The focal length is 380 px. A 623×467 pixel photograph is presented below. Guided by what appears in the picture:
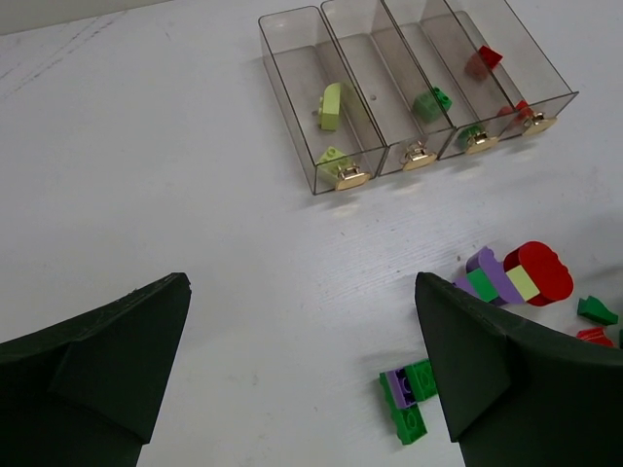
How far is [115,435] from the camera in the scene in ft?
0.319

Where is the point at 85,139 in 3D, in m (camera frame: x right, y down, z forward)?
(-0.279, -0.121, 0.459)

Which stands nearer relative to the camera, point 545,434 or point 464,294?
point 545,434

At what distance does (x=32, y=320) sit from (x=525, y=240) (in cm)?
53.4

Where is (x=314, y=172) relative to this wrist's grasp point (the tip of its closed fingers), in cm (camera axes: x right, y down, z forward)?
(0.6, -8.5, 24.7)

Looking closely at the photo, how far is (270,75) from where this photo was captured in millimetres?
490

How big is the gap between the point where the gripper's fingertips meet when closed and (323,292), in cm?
25.7

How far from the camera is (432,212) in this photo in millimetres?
441

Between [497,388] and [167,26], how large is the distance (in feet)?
1.991

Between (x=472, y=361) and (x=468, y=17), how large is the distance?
0.612 m

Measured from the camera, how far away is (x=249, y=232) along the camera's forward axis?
42.4cm

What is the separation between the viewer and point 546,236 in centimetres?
43.4

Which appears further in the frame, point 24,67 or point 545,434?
point 24,67

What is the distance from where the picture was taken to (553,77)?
1.487 ft

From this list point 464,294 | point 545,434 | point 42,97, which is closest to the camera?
point 545,434

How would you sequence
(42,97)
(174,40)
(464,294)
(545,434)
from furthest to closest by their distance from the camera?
(174,40), (42,97), (464,294), (545,434)

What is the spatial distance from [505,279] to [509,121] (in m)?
0.188

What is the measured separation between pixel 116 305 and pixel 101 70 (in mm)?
509

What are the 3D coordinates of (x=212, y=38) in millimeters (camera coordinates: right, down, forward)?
(-141, -278, 524)

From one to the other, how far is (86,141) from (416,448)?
1.634 feet

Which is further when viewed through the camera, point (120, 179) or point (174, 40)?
point (174, 40)

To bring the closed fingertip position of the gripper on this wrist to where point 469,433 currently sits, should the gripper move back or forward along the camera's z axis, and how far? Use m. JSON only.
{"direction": "back", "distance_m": 0.050}

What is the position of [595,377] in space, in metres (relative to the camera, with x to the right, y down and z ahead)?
(0.040, 0.020, 0.054)

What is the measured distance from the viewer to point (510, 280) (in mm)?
365

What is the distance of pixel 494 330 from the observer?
0.283 ft

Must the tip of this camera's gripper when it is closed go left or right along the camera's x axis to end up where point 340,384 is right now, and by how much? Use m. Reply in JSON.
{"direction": "right", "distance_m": 0.031}

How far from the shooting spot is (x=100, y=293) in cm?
39.4
